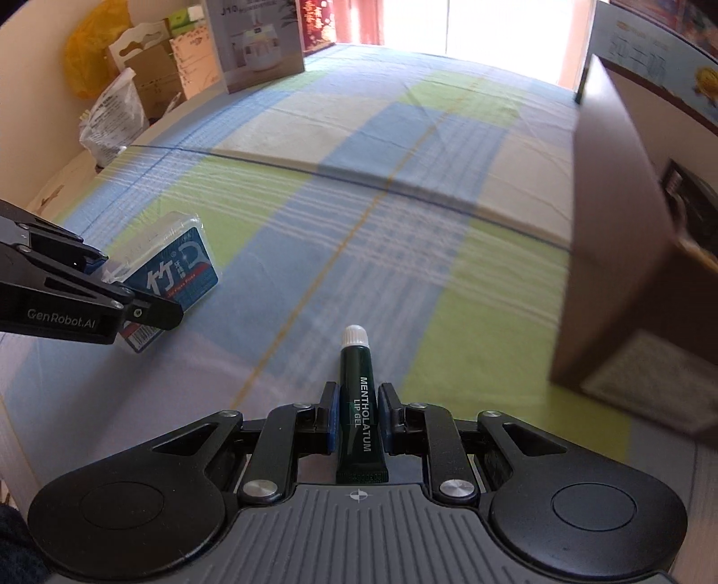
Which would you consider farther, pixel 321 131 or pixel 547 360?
pixel 321 131

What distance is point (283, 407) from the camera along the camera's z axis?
0.093 metres

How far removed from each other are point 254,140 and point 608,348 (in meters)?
0.365

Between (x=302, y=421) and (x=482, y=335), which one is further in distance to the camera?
(x=482, y=335)

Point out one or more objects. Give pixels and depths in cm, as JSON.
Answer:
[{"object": "dark green lip gel tube", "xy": [357, 378], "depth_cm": 13.5}]

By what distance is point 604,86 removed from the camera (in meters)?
0.169

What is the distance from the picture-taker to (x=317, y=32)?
0.468 m

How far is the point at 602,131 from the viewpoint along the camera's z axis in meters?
0.171

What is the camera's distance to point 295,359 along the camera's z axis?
0.184 m

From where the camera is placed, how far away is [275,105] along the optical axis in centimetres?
37.2

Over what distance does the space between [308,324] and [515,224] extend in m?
0.171

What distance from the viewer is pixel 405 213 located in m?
0.245

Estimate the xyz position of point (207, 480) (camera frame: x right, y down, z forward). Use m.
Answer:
(-0.030, 0.034, 0.056)

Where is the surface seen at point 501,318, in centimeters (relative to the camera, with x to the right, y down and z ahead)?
(8.7, 0.5, 19.1)

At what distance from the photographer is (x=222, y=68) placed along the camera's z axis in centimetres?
37.6

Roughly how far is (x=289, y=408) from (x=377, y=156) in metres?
0.260

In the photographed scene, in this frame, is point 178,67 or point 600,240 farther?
point 178,67

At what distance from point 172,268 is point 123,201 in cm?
20.8
